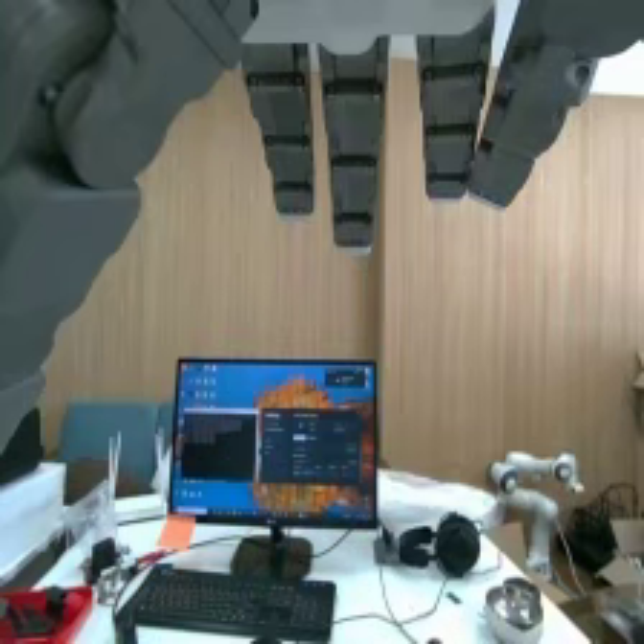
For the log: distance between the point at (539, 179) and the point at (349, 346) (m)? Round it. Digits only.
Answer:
1.70
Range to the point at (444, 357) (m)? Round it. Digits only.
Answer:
2.61
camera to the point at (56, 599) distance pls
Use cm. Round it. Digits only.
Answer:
80
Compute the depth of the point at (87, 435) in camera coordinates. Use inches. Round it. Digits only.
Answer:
96
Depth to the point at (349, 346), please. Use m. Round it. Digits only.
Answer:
2.79
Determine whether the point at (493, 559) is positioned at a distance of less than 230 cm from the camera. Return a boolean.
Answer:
true
